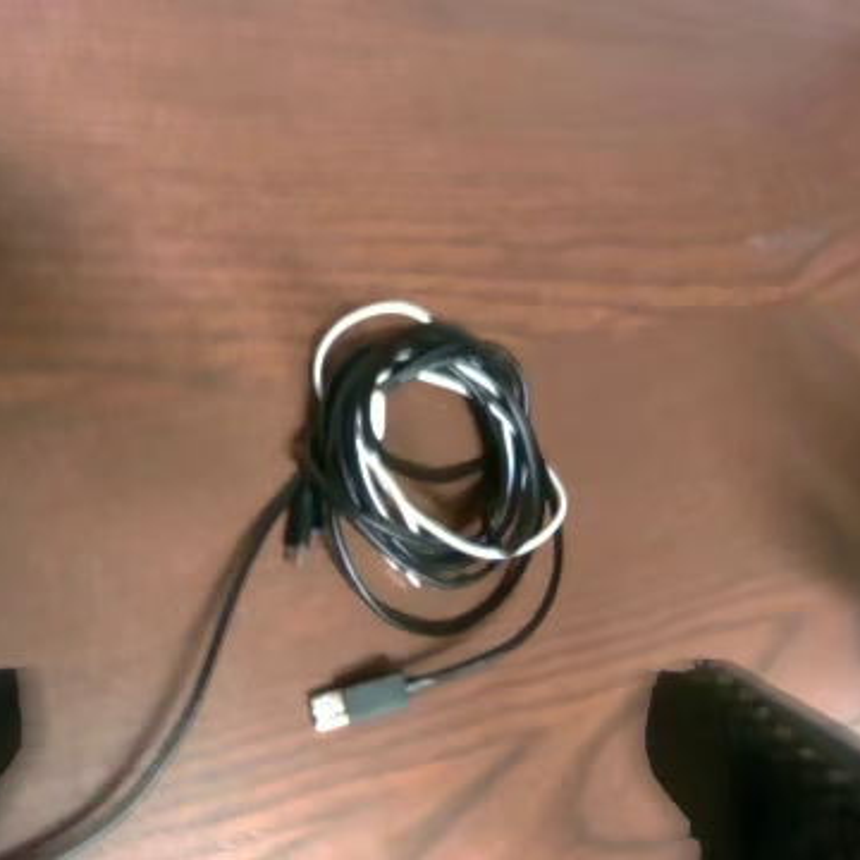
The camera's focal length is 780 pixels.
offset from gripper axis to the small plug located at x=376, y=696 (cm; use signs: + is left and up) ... [-1.6, -16.3]
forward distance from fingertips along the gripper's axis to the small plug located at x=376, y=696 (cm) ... 16.4
